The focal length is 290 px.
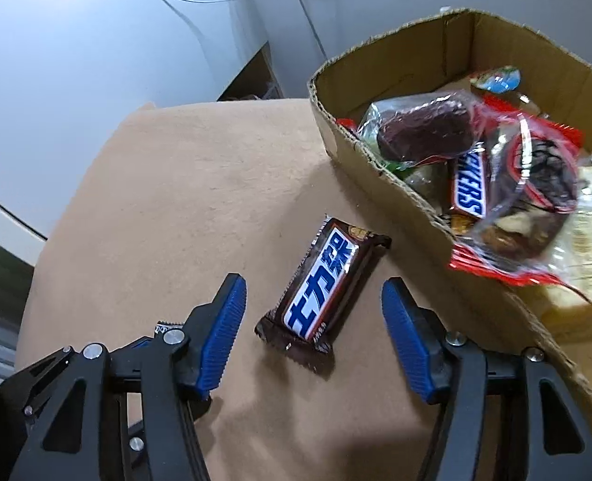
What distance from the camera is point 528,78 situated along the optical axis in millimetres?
136

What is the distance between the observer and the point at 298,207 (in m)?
0.18

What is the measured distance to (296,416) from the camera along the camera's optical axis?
12.7cm

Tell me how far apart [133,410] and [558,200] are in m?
0.24

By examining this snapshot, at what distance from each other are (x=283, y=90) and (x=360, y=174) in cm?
69.8

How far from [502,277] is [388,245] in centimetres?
8.3

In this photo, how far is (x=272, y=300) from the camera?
0.16m

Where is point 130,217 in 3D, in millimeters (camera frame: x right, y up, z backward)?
(-149, 17, -229)

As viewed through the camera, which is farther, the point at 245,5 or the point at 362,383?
the point at 245,5

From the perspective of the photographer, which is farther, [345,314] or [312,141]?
[312,141]

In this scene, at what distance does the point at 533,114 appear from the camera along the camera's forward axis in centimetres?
14.4

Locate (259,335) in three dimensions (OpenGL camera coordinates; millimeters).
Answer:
(-19, -49, -143)

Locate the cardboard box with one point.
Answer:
[379,156]

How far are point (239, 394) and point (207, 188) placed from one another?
147 millimetres

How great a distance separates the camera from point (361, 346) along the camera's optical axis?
134 millimetres

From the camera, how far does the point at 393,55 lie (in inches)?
5.84

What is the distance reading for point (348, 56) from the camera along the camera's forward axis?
5.35 inches

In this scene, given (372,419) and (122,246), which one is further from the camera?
(122,246)
